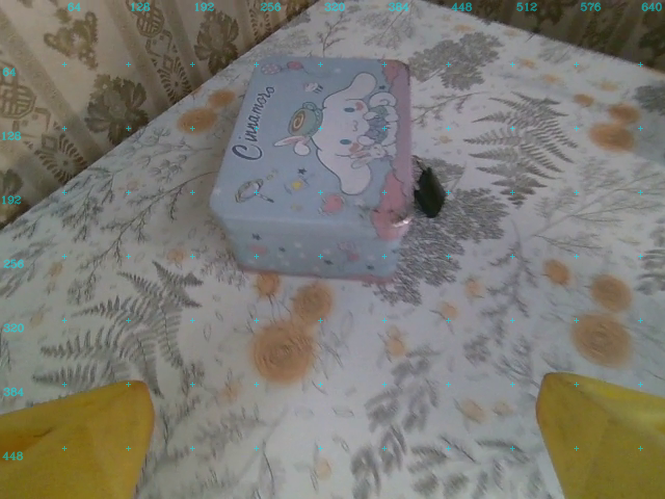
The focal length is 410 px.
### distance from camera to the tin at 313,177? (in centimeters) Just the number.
26.7

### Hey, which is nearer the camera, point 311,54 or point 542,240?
point 542,240

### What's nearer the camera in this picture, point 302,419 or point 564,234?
point 302,419

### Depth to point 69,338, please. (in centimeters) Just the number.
29.0

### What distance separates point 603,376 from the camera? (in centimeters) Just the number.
26.4

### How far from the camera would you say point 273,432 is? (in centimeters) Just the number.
25.2

